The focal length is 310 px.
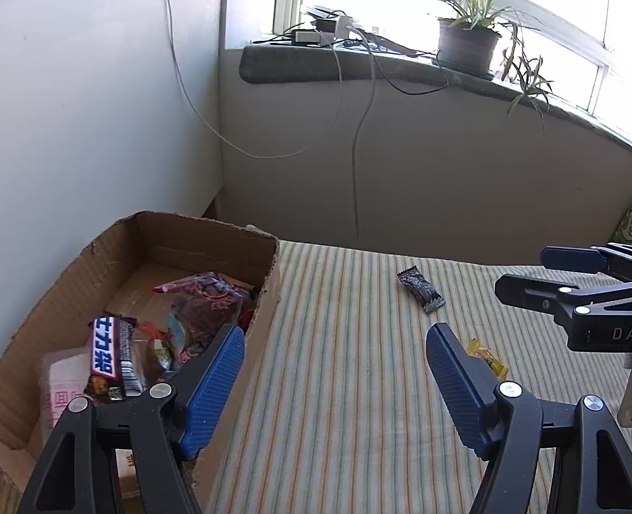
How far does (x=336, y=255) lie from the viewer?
33.7 cm

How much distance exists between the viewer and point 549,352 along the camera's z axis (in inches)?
9.43

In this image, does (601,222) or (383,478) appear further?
(601,222)

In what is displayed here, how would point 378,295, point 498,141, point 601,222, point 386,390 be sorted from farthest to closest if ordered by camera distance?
point 601,222, point 498,141, point 378,295, point 386,390

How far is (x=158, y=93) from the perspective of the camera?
0.357 metres

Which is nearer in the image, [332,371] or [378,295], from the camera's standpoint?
[332,371]

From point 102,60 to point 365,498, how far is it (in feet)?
1.490

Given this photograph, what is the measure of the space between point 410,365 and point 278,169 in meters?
0.528

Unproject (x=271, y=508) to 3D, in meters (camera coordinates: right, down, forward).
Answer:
(-0.031, 0.156, 0.145)

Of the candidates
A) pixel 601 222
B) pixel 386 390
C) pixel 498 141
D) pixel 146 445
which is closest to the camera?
pixel 146 445

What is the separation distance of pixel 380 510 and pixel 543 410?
0.488 ft

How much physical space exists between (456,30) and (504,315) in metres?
0.556

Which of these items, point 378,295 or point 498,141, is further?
point 498,141

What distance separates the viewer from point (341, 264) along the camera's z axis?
32.3cm

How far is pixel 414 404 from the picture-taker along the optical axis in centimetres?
21.0

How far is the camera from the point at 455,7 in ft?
1.452

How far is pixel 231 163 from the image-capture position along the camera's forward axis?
661mm

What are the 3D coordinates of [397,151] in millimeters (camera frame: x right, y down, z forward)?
(166, -216, 597)

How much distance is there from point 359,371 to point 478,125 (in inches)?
22.23

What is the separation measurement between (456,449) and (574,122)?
0.748 metres

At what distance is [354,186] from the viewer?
0.656 meters

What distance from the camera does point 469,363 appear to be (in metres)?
0.083

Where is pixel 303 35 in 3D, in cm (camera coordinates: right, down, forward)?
(-3.5, -48.2, 55.2)
